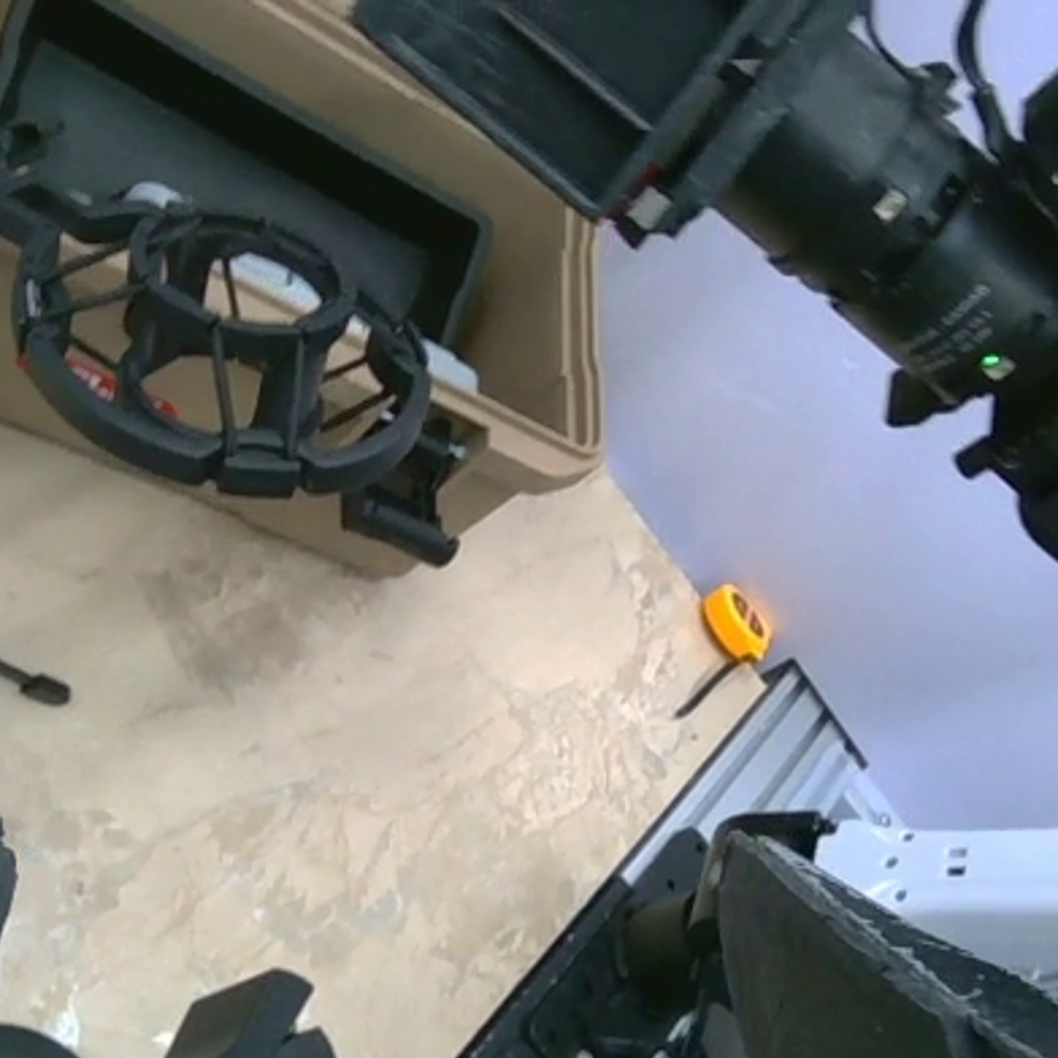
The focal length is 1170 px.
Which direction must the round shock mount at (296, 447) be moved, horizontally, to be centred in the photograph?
right
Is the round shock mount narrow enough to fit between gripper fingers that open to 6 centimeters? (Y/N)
N
